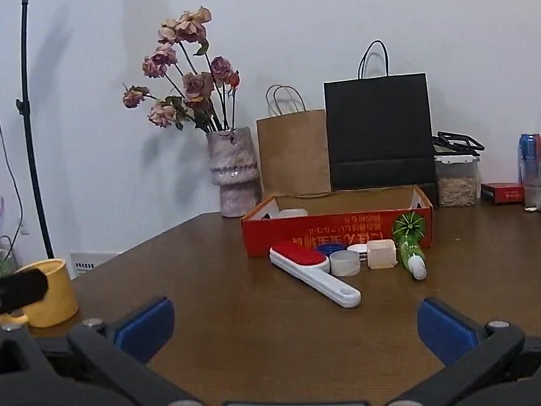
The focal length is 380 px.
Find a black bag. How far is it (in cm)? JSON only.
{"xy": [378, 119], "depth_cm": 85.2}
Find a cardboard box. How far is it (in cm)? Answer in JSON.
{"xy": [362, 214], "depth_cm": 60.5}
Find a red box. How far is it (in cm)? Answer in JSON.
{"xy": [496, 192], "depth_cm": 80.3}
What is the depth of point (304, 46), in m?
0.96
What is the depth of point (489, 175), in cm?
90.2
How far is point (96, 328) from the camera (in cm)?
8.5
